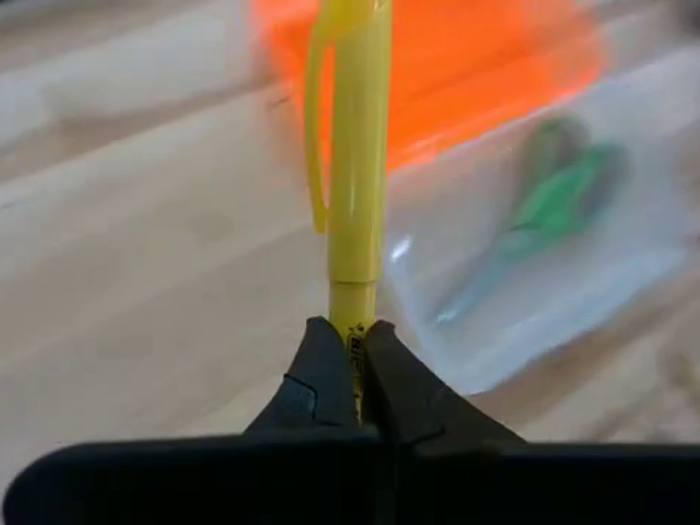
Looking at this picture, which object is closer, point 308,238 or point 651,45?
point 308,238

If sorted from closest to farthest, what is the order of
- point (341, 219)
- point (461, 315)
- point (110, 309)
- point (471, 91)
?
1. point (341, 219)
2. point (110, 309)
3. point (461, 315)
4. point (471, 91)

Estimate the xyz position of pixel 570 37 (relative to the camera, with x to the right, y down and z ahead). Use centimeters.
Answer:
(17.5, -17.9, 38.5)

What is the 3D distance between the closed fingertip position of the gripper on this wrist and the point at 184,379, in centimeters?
17.7

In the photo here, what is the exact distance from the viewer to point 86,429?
9.19 inches

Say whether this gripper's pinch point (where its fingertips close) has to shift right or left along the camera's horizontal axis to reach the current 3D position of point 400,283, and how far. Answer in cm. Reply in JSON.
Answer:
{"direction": "right", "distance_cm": 2.8}

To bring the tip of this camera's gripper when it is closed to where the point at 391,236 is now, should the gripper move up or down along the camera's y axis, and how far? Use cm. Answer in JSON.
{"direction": "up", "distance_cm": 3.6}

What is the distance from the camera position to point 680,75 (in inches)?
16.43

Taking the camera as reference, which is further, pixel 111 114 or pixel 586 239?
pixel 586 239

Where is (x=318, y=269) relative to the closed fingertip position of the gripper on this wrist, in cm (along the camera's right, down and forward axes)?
(-2.3, -1.6, 17.9)

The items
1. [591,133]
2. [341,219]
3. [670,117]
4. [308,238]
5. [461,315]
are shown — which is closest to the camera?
[341,219]

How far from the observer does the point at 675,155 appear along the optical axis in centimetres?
39.9

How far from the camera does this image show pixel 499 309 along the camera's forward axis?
32.2 centimetres

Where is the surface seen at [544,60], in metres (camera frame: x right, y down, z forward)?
(0.148, -0.154, 0.369)

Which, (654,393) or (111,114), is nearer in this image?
(111,114)

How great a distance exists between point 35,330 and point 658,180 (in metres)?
0.448

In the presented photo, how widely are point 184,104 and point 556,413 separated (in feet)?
1.027

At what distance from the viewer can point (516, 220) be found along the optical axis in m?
0.337

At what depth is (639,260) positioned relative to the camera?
1.210 ft

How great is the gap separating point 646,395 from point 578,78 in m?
0.245

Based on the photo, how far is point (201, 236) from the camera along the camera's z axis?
0.883 feet

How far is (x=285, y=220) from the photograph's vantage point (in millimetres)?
287

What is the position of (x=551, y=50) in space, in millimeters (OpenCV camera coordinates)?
(155, -164, 373)

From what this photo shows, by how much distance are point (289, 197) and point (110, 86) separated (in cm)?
12.2

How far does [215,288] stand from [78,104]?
0.427 ft

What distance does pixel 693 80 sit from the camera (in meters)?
0.421

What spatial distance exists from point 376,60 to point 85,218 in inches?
8.65
